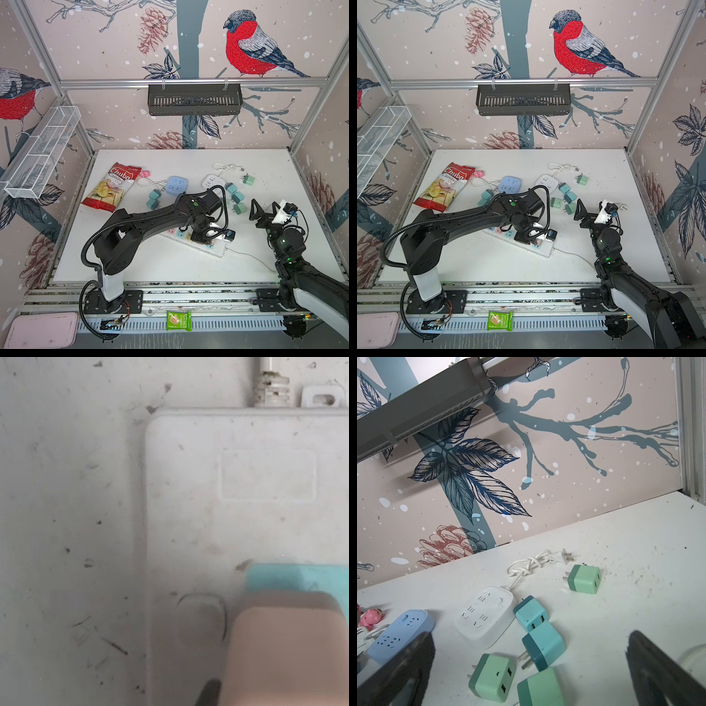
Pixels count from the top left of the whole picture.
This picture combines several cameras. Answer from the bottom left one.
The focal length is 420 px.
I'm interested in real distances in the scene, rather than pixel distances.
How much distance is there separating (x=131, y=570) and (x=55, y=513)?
0.036m

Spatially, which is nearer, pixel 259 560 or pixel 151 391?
pixel 259 560

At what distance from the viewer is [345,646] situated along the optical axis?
79 millimetres

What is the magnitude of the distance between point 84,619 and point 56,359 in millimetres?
94

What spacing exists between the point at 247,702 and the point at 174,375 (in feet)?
0.383

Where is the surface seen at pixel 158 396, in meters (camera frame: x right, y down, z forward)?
(-0.005, -0.047, 0.160)

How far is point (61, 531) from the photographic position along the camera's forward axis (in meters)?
0.183

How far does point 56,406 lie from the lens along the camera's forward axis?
6.81 inches

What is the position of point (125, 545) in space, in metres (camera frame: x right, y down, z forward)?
(-0.017, 0.004, 0.176)

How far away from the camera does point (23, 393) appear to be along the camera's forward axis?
0.176 meters

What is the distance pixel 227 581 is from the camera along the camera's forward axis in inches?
5.28

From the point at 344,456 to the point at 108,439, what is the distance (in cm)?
9.1

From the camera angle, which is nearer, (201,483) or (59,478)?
(201,483)

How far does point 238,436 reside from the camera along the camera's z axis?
0.124 metres

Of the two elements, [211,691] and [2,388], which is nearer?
[211,691]

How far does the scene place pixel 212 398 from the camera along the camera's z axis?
153mm

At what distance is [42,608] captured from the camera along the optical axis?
7.56 inches
